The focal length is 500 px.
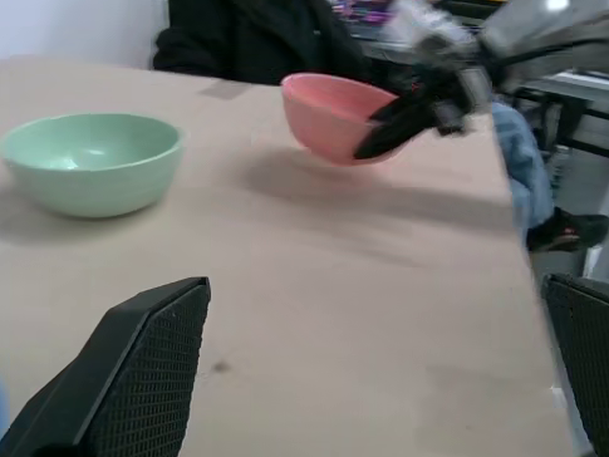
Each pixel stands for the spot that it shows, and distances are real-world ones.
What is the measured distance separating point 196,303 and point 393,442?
17.2cm

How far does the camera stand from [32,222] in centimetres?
38.5

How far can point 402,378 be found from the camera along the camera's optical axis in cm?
26.6

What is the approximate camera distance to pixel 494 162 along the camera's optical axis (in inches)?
22.14

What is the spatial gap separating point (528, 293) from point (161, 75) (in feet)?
2.318

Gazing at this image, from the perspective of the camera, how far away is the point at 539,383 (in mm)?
267

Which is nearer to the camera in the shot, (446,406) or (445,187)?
(446,406)

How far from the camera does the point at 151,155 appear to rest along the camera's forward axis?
441 millimetres

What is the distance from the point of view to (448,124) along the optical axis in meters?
0.394

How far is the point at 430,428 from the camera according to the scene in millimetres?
238

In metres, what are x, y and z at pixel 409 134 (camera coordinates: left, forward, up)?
(-0.088, 0.412, 0.078)

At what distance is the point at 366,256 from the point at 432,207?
4.46 inches

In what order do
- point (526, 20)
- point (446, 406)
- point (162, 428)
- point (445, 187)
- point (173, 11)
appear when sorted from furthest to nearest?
point (173, 11) → point (445, 187) → point (526, 20) → point (446, 406) → point (162, 428)

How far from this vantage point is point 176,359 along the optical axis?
8.4 centimetres

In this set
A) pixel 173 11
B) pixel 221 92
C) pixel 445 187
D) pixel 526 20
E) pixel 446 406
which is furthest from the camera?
pixel 173 11

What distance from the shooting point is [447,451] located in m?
0.227

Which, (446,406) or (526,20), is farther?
(526,20)

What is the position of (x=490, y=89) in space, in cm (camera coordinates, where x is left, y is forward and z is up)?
(-14.5, 38.1, 10.8)

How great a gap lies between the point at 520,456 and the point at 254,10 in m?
1.021

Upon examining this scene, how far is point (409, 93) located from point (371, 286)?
0.176 metres

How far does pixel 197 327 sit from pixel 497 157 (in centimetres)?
55.0

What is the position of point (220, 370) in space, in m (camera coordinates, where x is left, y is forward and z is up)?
(0.045, 0.263, -0.076)
